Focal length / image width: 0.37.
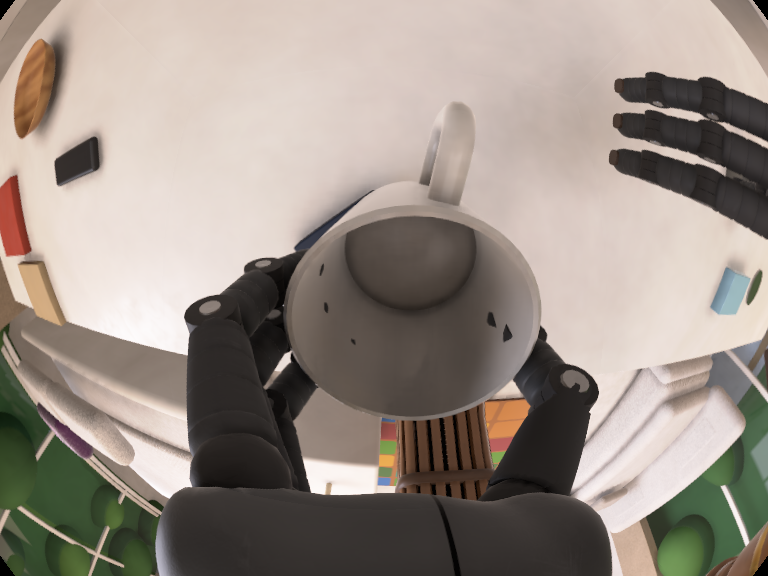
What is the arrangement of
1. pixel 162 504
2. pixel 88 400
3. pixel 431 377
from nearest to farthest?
1. pixel 431 377
2. pixel 88 400
3. pixel 162 504

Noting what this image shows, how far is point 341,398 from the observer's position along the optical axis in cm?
10.9

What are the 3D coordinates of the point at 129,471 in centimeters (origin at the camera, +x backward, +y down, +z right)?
(-203.0, 240.4, -333.4)

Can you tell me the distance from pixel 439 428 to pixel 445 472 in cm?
12.9

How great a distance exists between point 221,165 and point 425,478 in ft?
2.278

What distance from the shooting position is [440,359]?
139 mm

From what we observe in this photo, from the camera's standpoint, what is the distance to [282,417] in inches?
3.71

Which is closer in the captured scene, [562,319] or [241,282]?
[241,282]

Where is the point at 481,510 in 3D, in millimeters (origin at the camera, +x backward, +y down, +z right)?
(-30, 32, 14)

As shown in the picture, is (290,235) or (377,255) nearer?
(377,255)

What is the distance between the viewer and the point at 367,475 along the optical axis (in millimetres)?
1022

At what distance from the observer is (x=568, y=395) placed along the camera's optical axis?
72 millimetres

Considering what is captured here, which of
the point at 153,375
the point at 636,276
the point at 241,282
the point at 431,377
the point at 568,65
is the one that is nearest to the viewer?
the point at 241,282

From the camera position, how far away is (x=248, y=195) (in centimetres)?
24.5

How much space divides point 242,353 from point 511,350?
0.095 m

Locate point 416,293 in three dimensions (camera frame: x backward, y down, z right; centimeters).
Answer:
(-17.9, 0.4, 2.1)

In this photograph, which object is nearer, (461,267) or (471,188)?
(461,267)

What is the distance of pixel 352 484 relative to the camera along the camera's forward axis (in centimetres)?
108.2

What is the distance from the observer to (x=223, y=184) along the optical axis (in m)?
0.239

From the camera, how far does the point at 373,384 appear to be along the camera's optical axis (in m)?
0.125

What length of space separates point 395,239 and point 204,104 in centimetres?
24.3

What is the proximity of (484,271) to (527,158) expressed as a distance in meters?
0.154

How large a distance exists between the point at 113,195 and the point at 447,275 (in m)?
0.420
